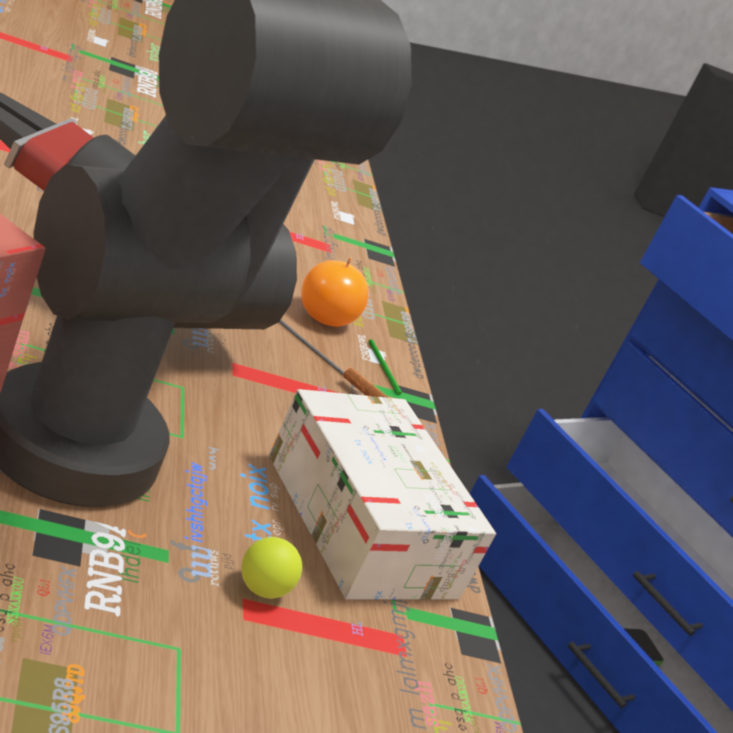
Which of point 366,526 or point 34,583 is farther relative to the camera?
point 366,526

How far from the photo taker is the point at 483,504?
2.135 meters

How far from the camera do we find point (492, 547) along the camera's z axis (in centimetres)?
212.0

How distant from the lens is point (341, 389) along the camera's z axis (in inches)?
46.16

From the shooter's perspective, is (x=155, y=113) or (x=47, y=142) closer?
(x=47, y=142)

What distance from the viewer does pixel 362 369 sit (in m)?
1.218

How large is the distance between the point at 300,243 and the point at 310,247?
11 mm

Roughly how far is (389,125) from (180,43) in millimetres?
122

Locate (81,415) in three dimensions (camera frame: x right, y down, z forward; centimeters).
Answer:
(-18.7, 3.2, 89.4)

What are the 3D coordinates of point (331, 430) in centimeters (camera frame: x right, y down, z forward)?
(-2.5, 4.6, 98.2)

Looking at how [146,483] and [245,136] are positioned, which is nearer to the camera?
[245,136]

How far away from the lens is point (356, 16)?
735 mm

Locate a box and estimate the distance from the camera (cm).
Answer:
(379, 498), 93.2 cm

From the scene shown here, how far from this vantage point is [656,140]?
4862 millimetres

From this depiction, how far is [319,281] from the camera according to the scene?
123.2 cm

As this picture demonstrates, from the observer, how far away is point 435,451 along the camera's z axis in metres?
1.014

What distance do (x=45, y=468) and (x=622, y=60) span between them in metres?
4.775

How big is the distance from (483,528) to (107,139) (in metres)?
0.432
